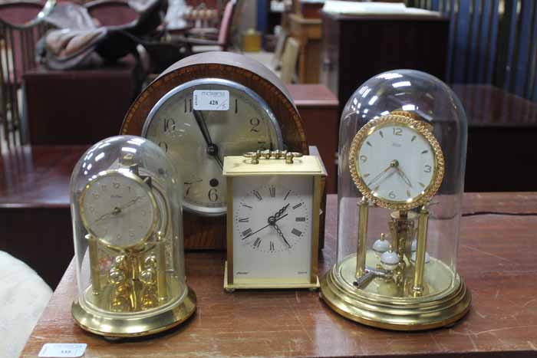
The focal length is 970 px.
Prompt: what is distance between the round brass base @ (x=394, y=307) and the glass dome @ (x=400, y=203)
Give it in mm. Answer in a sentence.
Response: Taking depth into account, the round brass base @ (x=394, y=307) and the glass dome @ (x=400, y=203) are 117 millimeters apart.

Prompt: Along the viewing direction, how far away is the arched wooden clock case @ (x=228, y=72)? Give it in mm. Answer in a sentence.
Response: The arched wooden clock case @ (x=228, y=72) lies at roughly 1201 millimeters from the camera.

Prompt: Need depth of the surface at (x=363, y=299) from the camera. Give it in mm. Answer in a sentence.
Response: From the lens, the surface at (x=363, y=299) is about 1097 millimeters away.

